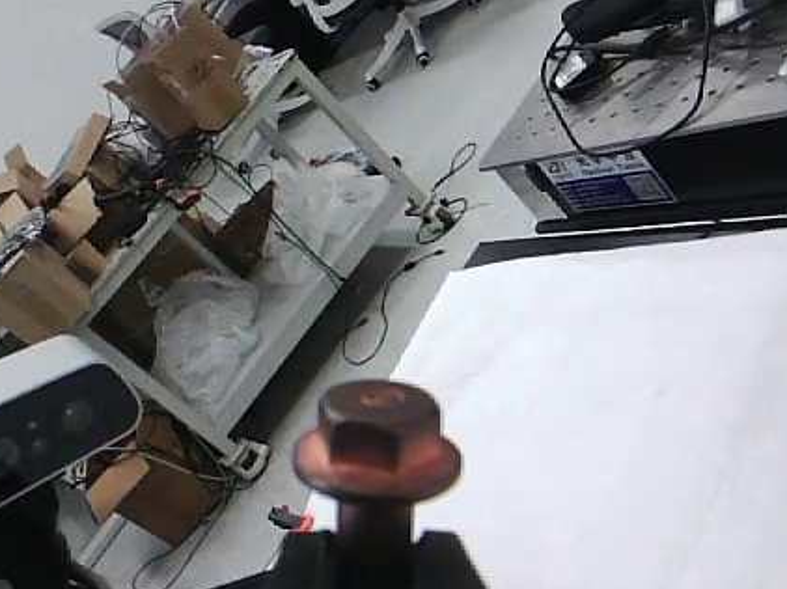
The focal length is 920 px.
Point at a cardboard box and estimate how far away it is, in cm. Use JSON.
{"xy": [38, 299], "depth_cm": 197.1}
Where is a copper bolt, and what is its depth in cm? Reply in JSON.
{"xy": [379, 453], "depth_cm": 10.0}
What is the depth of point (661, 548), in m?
0.514
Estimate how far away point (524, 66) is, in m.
2.758
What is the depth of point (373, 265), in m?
2.623
